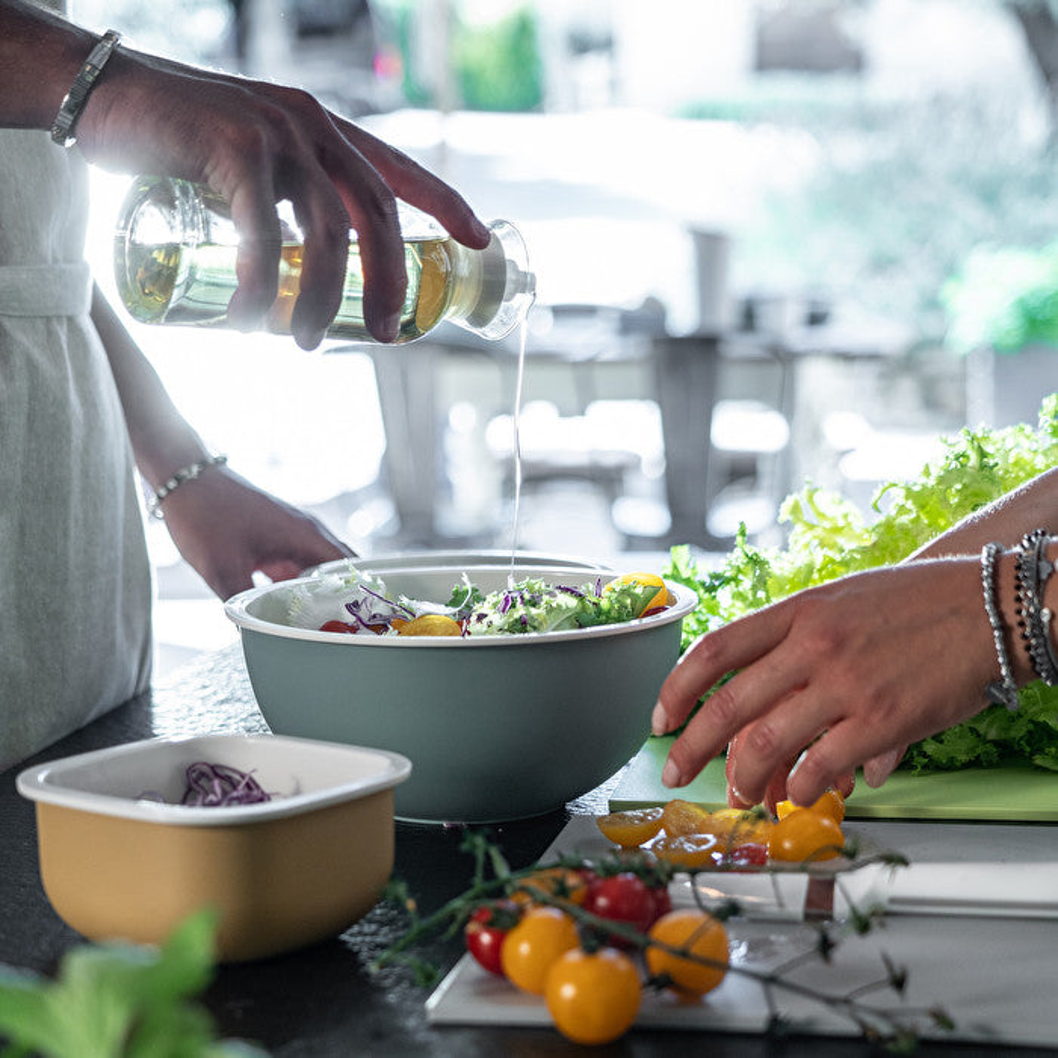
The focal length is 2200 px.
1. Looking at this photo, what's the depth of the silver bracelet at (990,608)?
0.988 m
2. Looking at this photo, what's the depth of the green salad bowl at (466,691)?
1.029 m
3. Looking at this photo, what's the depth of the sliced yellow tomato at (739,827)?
1.022 m
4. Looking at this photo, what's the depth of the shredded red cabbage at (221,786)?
0.964 m
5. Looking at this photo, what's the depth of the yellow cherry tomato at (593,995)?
0.819 m
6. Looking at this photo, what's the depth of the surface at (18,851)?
1.059 m
